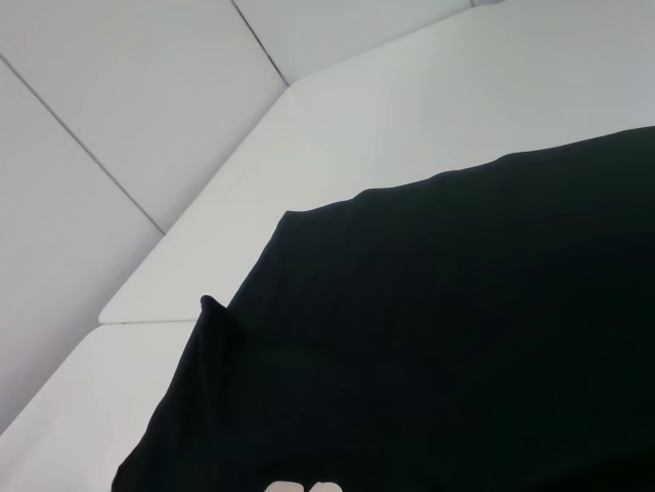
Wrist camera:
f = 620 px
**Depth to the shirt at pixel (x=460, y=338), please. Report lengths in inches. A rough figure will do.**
17 inches

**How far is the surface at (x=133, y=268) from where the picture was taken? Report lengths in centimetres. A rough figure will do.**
94 centimetres

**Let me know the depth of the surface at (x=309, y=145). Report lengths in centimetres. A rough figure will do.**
88 centimetres

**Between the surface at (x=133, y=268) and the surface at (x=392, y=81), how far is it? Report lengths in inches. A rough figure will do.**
19 inches

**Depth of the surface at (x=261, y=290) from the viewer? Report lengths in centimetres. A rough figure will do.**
64 centimetres

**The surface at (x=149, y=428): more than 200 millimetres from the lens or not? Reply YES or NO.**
YES

